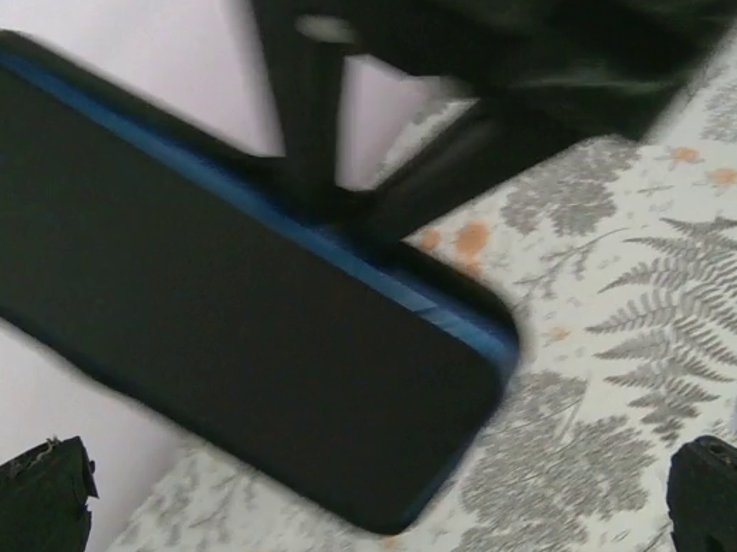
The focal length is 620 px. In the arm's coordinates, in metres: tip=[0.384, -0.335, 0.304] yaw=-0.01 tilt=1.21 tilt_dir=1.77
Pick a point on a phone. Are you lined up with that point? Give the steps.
Phone: at (325, 351)
Spot straight below the gripper: below the image
Gap right in the image ≈ -0.025 m
Gap up in the image ≈ 0.041 m
Image right, in the arm's axes = (cos(yaw), sin(yaw)) = (cos(-0.01), sin(-0.01)) = (1.000, -0.010)
Image up, in the arm's axes = (-sin(yaw), cos(yaw)) = (0.010, 1.000)
Move = gap right × image right + gap up × image up = -0.025 × (1.000, -0.010) + 0.041 × (0.010, 1.000) = (-0.025, 0.041) m
Goal = tip + move = (0.384, -0.335) + (-0.025, 0.041) = (0.359, -0.294) m
Length of the move = √((-0.025)² + 0.041²) = 0.048 m
Lined up (within 0.02 m)? 0.048 ≥ 0.02, so no
